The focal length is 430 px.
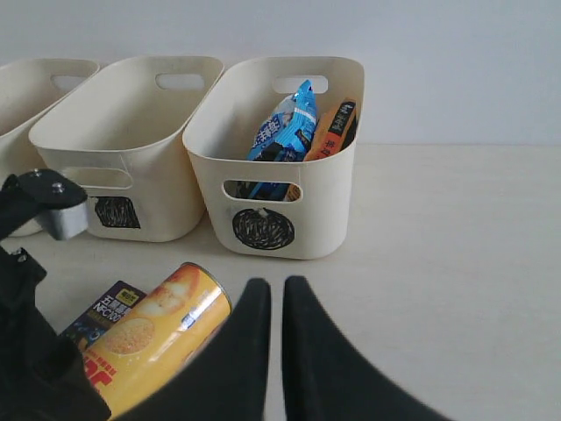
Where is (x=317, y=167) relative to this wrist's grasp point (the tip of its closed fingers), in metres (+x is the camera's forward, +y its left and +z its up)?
(0.269, -0.036, 0.053)

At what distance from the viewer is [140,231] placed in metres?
0.52

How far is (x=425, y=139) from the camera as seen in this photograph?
25.21 inches

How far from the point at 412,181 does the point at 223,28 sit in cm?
32.8

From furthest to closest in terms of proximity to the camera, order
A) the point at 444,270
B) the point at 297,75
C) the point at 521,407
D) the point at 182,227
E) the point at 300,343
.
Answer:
1. the point at 297,75
2. the point at 182,227
3. the point at 444,270
4. the point at 521,407
5. the point at 300,343

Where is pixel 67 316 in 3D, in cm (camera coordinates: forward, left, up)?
(45.7, 22.2, -13.0)

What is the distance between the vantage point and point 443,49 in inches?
21.78

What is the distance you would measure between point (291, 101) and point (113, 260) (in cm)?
28.4

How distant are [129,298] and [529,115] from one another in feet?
1.81

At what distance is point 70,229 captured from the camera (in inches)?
10.14

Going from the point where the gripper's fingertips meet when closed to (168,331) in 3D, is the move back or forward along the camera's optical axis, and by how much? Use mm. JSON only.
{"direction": "forward", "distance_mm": 243}

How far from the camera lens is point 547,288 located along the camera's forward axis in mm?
424

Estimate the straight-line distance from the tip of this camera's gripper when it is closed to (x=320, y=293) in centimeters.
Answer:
33.7

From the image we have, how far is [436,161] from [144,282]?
1.360 ft

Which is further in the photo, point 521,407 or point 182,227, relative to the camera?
point 182,227

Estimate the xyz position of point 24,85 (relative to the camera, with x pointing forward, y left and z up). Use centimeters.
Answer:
(68.0, 39.6, 16.6)

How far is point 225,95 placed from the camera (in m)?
0.55

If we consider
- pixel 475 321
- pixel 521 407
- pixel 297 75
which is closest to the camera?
pixel 521 407

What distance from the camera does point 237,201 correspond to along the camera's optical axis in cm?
43.5

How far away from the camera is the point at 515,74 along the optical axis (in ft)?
1.82

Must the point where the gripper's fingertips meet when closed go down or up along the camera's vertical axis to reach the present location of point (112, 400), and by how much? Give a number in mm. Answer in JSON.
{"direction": "down", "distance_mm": 126}

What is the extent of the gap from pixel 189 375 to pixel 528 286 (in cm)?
44.6

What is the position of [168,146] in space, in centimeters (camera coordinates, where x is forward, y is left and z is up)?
(44.3, 11.3, 4.7)

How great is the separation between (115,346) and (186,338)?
0.186ft

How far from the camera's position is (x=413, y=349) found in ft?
1.27

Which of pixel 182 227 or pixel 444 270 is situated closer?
pixel 444 270

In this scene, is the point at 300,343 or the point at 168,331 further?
the point at 168,331
